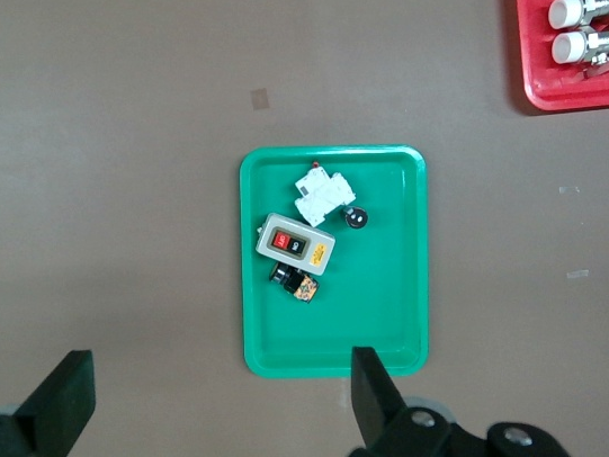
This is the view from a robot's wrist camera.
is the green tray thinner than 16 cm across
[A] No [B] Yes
[A]
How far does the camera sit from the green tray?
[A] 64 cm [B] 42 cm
[A]
